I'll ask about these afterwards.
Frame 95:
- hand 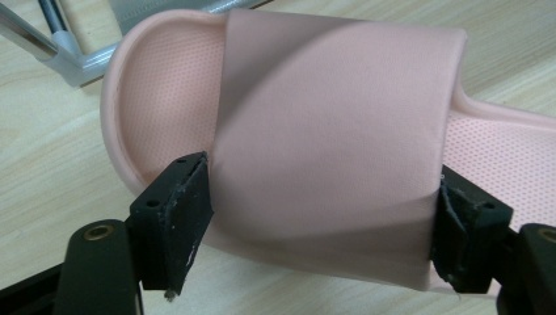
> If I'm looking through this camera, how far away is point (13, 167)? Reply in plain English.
Close to 15.0cm.
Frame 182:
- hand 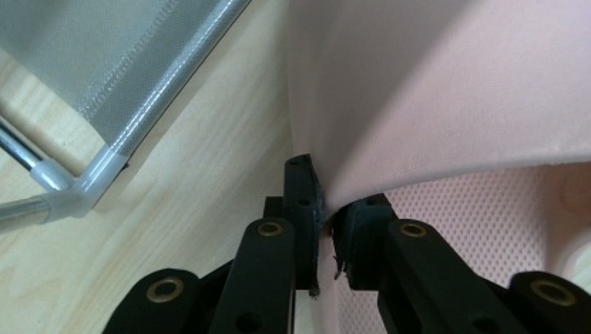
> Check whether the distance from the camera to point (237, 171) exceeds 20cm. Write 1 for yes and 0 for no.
0
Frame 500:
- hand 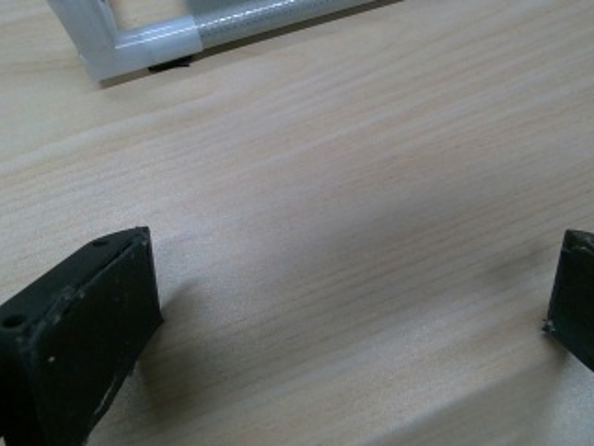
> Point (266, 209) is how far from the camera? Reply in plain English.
That's 11.1cm.
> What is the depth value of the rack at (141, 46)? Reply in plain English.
About 12.5cm from the camera.
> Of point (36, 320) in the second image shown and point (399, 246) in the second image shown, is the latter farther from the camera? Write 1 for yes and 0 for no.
0
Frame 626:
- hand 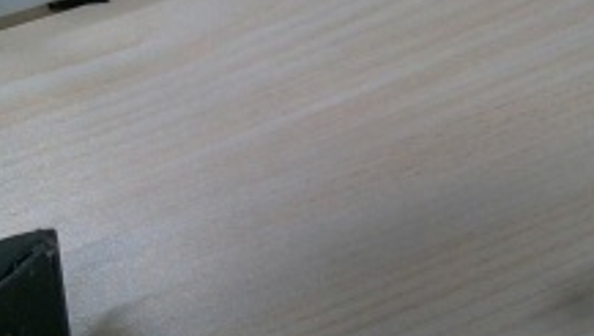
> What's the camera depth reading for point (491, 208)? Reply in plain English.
Roughly 11.1cm from the viewpoint.
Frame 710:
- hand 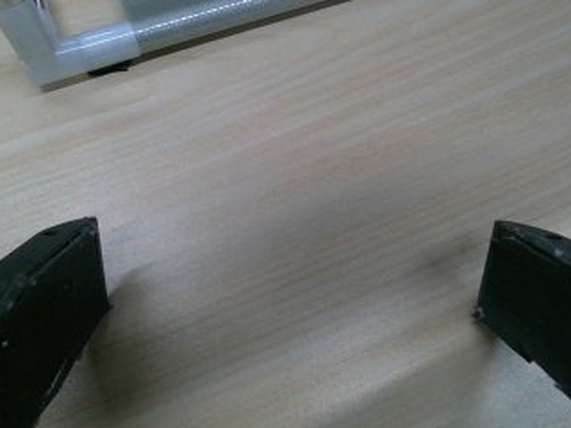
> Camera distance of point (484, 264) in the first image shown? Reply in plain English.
Looks like 7.0cm.
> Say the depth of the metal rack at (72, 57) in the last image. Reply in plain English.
It's 11.6cm away.
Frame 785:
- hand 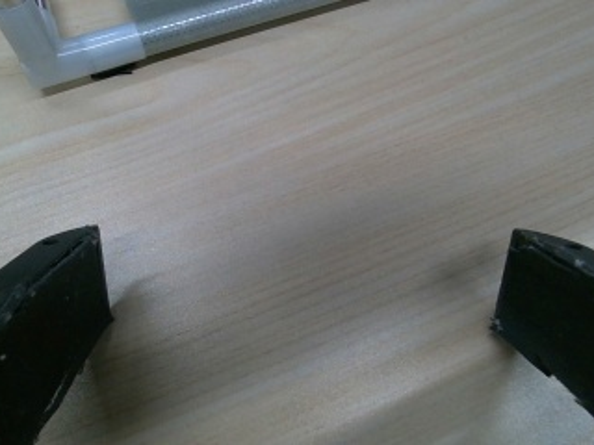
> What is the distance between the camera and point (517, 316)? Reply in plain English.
It's 8.4cm away.
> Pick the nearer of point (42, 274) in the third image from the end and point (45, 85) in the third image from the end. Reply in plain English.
Point (42, 274) in the third image from the end is nearer.
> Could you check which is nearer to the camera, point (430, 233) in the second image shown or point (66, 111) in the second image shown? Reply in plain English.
Point (430, 233) in the second image shown sits closer.
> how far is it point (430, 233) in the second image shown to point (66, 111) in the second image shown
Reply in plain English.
~16.1cm
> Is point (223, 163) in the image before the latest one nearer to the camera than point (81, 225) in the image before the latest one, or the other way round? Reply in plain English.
Point (81, 225) in the image before the latest one is closer to the camera.
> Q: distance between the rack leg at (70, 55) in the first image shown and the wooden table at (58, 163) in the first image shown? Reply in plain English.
Around 5.7cm.
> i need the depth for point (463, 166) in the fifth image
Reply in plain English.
Maybe 12.2cm.
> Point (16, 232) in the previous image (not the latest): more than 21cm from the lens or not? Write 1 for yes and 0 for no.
0
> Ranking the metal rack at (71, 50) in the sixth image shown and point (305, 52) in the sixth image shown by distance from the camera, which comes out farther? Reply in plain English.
Point (305, 52) in the sixth image shown is the farther one.
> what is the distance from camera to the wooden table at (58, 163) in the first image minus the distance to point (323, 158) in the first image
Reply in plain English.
My estimate is 6.4cm.
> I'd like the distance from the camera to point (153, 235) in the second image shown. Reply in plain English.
14.6cm or so.
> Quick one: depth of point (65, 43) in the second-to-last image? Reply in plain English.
11.5cm.
